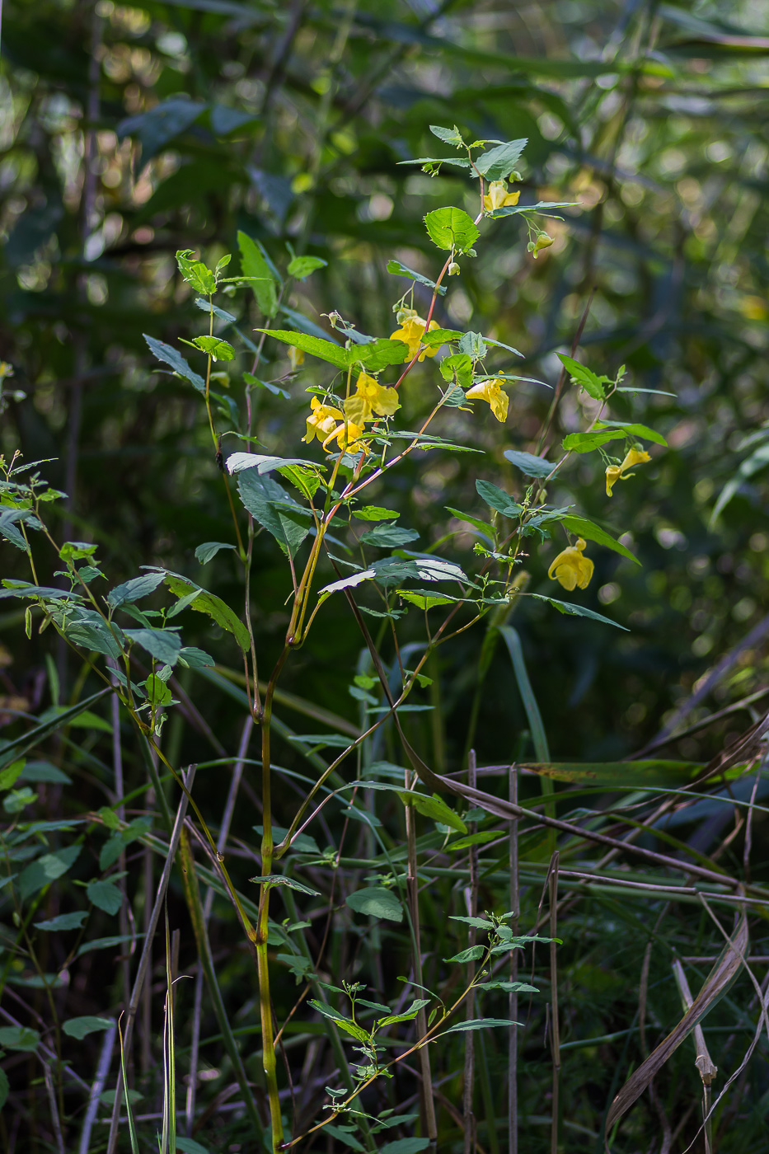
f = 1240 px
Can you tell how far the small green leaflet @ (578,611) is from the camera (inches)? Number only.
27.0

